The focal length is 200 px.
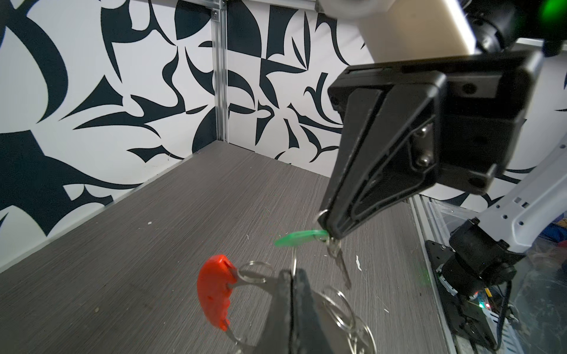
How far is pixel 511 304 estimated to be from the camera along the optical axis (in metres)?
0.40

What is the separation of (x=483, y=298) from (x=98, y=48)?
2.934 ft

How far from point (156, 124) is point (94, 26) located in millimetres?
223

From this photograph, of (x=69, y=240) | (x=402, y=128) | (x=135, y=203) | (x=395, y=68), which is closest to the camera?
(x=402, y=128)

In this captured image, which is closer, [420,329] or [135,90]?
[420,329]

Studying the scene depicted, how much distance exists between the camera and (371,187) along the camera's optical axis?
0.406 feet

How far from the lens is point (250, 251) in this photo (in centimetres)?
41.1

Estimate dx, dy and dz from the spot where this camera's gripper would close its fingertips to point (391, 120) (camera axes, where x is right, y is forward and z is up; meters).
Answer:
(0.051, 0.005, 0.074)

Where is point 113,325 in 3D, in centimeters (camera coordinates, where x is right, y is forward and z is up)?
(-25.5, 28.4, -20.9)

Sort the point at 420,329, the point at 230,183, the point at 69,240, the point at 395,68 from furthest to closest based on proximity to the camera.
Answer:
1. the point at 230,183
2. the point at 69,240
3. the point at 420,329
4. the point at 395,68

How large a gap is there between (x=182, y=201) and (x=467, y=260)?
614 mm

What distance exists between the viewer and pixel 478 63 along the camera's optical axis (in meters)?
0.09

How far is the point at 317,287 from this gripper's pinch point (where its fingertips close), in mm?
324

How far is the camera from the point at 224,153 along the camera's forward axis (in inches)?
27.78

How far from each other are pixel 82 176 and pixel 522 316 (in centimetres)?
92.9

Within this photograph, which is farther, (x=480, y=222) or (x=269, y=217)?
(x=269, y=217)

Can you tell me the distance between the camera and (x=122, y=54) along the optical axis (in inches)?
16.78

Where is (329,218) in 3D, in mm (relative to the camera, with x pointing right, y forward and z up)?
(20, 102, -24)

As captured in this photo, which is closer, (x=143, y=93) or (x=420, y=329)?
(x=420, y=329)

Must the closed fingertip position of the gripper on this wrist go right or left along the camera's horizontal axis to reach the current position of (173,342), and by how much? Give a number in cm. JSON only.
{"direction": "left", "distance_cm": 16.6}

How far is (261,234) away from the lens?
0.45m

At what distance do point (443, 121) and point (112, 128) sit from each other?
597mm

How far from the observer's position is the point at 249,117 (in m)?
0.76

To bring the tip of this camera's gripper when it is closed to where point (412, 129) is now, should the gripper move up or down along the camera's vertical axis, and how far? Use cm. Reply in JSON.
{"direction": "up", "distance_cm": 6.9}

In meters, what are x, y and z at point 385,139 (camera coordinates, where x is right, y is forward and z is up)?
(0.047, 0.098, 0.014)

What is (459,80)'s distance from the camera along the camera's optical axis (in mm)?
97

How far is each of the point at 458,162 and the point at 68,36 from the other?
576 millimetres
